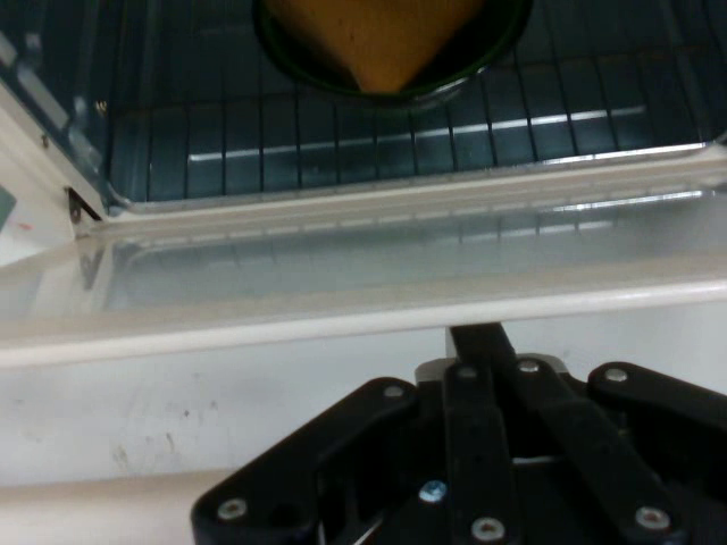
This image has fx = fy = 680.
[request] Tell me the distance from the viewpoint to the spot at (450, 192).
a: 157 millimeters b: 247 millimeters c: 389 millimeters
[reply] c
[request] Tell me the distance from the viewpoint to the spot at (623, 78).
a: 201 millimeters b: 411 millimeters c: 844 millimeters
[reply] b
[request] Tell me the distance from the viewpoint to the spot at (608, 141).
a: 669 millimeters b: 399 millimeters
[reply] b
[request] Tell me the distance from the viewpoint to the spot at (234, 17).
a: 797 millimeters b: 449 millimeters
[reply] b
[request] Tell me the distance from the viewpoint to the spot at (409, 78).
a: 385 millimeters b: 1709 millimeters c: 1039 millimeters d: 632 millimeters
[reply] a
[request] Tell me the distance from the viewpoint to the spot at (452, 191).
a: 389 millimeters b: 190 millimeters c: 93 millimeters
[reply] a
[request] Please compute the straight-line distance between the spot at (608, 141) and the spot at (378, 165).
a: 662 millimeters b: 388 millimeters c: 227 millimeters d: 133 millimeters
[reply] d
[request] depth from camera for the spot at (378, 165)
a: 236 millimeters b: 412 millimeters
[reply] b
